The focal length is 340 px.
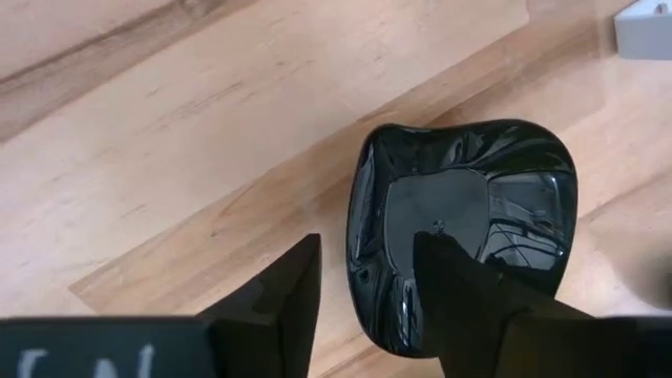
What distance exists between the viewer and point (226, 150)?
0.10 metres

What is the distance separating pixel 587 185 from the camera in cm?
14.6

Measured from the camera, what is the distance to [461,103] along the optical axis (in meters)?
0.12

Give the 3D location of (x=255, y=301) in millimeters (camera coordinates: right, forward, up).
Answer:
(-15, 63, -20)

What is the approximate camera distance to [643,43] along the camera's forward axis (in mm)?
115

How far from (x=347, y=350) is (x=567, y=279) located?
0.11 metres

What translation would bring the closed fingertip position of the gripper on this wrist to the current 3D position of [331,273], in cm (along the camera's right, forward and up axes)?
(-1.3, 2.1, -1.2)

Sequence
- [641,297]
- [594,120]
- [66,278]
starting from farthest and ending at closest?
1. [641,297]
2. [594,120]
3. [66,278]

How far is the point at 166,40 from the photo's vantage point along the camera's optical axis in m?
0.09

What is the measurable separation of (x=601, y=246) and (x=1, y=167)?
0.23 m

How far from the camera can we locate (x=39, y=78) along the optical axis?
87 mm

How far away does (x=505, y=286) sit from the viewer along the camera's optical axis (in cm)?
7.0

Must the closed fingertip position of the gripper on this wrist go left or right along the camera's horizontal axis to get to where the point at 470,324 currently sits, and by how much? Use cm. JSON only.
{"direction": "right", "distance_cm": 1.7}

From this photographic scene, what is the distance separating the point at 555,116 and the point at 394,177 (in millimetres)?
79

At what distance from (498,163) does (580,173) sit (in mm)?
72

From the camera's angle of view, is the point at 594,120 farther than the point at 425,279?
Yes

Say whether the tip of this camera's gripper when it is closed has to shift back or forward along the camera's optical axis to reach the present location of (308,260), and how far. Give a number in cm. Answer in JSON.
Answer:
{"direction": "back", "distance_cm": 2.7}

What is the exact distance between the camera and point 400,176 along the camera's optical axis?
97 millimetres

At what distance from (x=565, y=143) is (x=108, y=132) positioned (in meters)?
0.16

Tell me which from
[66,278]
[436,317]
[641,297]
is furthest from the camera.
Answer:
[641,297]

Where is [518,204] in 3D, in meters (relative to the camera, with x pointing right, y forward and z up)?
(0.054, 0.102, -0.003)

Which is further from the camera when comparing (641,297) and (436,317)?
(641,297)

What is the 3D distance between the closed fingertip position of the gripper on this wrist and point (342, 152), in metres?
0.03

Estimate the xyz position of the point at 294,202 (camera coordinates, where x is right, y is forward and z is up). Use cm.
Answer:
(-1.5, 11.7, -0.3)

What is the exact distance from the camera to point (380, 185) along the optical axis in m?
0.10

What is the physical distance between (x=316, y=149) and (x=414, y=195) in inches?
1.41
